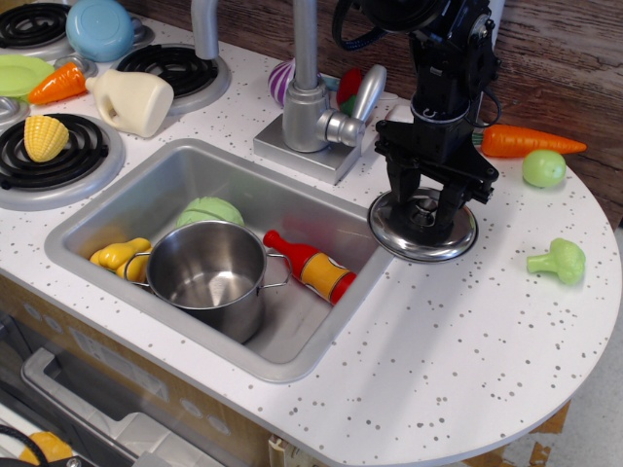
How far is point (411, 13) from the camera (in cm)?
28.3
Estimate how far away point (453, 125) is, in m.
0.408
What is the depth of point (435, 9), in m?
0.284
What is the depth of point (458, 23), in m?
0.325
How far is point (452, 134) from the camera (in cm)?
41.6
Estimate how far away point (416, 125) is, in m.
0.423
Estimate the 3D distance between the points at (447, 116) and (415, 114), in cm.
2.2
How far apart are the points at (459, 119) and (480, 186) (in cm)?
6.6
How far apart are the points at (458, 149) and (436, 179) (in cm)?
3.0
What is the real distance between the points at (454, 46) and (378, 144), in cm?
14.7
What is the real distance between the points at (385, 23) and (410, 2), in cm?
2.2
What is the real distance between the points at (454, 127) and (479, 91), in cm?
3.1
